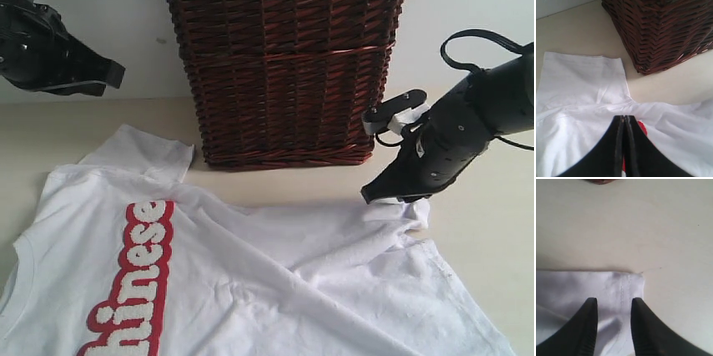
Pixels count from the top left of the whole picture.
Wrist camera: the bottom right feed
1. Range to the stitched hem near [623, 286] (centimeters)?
15.5 centimeters
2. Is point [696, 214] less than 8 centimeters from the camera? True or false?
False
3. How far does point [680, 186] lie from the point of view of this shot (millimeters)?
180 millimeters
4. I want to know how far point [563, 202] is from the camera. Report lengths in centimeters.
14.8 centimeters
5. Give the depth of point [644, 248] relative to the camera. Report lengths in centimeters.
16.5 centimeters
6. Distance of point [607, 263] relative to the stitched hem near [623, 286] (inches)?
0.9 inches
